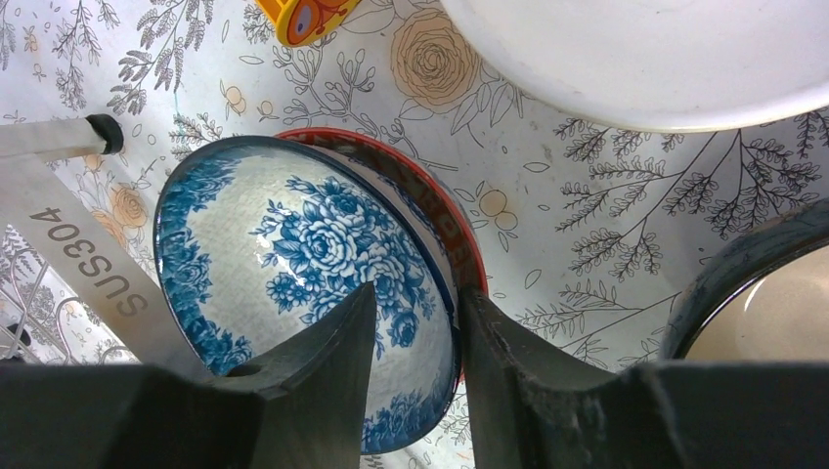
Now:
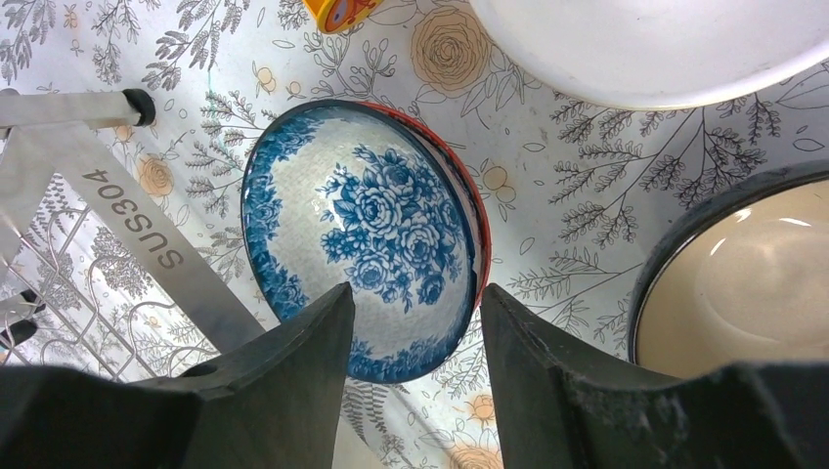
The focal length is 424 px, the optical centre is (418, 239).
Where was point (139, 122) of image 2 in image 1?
[105, 150]
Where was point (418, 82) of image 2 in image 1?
[401, 97]
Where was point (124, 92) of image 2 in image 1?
[88, 118]
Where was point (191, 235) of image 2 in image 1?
hidden
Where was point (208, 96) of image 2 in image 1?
[176, 119]
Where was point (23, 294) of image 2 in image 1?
[10, 329]
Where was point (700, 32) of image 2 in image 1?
[743, 26]
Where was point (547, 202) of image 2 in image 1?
[555, 230]
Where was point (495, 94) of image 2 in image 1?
[488, 107]
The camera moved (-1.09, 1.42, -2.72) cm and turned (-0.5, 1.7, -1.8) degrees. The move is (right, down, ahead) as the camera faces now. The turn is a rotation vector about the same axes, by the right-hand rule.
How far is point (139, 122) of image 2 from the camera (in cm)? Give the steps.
Match in image 1: (105, 150)
Lens distortion: small
Without the rotation = (105, 150) rotated by (0.5, -1.7, 1.8) degrees = (88, 134)
Parallax in x = 88 - 139 = -51 px
Pixels from centre = 88 - 418 = -330 px
Depth = (focal length × move right - pixels from centre × move ahead) / parallax = (424 × (-1.09) - (-330) × (-2.72)) / (-51) = (-462.16 - 897.6) / (-51) = -1359.76 / (-51) = 26.7 cm
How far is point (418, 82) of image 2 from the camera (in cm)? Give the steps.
Match in image 1: (401, 97)
Lens distortion: small
Without the rotation = (401, 97) rotated by (0.5, -1.7, 1.8) degrees = (393, 92)
Parallax in x = 393 - 418 = -25 px
Pixels from centre = 393 - 418 = -25 px
Depth = (focal length × move right - pixels from centre × move ahead) / parallax = (424 × (-1.09) - (-25) × (-2.72)) / (-25) = (-462.16 - 68) / (-25) = -530.16 / (-25) = 21.2 cm
